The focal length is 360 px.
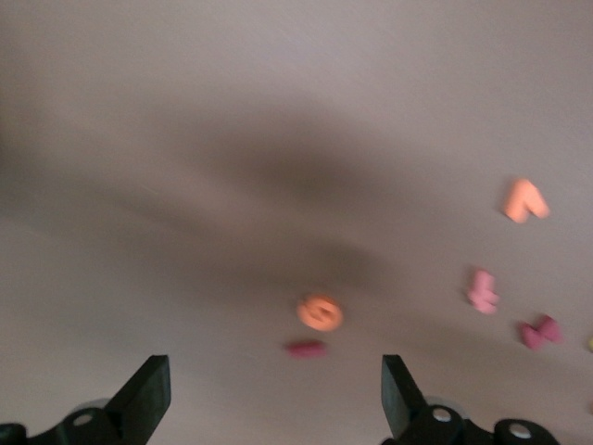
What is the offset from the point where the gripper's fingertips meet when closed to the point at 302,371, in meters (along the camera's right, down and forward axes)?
(0.013, 0.055, 0.126)

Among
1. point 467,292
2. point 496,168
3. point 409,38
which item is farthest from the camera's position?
point 467,292

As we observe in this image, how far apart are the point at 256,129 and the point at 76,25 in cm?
11.1

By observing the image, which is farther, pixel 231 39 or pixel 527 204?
pixel 527 204

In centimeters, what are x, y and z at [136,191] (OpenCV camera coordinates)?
(-10.5, -2.3, 23.2)

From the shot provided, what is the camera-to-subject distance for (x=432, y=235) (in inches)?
9.57

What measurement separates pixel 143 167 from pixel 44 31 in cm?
8.7

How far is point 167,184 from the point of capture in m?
0.230

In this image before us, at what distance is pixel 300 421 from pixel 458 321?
16.1 cm

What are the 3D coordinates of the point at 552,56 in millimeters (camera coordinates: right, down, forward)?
(142, -96, 200)

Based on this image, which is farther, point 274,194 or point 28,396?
point 28,396

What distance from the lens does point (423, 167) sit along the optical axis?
0.225 m

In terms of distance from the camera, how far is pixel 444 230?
242 mm

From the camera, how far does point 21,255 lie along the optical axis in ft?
0.820

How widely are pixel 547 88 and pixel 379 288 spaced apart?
0.528 ft

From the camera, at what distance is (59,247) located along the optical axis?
0.812 ft

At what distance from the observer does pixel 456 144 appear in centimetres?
22.0

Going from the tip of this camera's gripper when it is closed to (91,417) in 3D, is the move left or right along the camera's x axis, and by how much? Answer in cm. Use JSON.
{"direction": "left", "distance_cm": 5.0}

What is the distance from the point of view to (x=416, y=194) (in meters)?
0.232

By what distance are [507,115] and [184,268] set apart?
23.0 cm

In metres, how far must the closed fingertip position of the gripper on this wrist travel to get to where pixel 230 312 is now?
0.112

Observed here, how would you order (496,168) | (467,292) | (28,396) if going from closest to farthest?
(496,168)
(467,292)
(28,396)

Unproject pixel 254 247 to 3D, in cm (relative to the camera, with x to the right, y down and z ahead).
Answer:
(-3.1, 1.4, 24.7)

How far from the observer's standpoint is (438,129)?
0.216m

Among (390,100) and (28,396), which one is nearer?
(390,100)

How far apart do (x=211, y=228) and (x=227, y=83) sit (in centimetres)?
9.2

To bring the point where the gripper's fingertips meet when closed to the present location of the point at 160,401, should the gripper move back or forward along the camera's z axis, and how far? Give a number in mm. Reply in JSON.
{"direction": "back", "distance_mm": 24}
